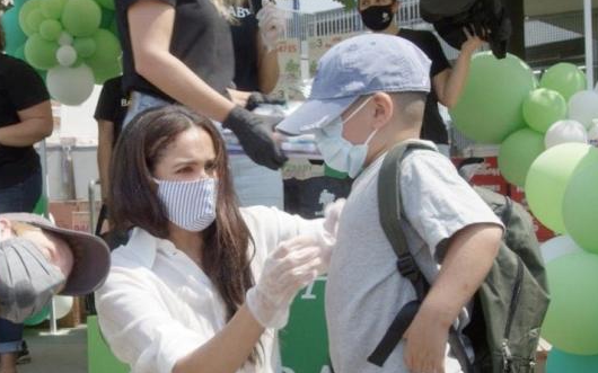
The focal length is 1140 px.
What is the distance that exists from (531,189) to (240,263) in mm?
1599

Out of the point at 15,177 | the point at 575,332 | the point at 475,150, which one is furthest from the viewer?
the point at 475,150

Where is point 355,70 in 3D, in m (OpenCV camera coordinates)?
(0.12, -0.25, 2.51)

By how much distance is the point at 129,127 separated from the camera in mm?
2940

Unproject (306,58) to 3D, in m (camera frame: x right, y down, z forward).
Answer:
(0.04, -0.77, 6.96)

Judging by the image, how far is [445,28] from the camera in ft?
17.2

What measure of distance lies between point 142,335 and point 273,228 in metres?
0.56

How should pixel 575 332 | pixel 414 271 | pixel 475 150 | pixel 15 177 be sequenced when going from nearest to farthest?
pixel 414 271 → pixel 575 332 → pixel 15 177 → pixel 475 150

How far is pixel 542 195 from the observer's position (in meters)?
4.08

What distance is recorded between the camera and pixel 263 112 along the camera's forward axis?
11.4 feet

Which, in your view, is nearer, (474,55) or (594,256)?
(594,256)

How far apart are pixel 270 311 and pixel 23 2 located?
4.97 meters

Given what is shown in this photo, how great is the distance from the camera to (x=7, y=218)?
254 centimetres

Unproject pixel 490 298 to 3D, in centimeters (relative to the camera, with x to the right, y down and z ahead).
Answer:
(39, 23, 238)

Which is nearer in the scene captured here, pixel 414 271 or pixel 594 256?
pixel 414 271

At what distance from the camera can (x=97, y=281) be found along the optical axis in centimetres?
251

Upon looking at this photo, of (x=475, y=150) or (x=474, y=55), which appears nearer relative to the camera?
(x=474, y=55)

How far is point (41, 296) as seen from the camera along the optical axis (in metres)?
2.32

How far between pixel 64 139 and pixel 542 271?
11.2m

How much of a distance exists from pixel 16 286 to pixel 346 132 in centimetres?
80

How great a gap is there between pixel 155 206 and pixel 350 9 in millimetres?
7690

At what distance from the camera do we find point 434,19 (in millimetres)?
5256

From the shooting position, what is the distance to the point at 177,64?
3.42 meters
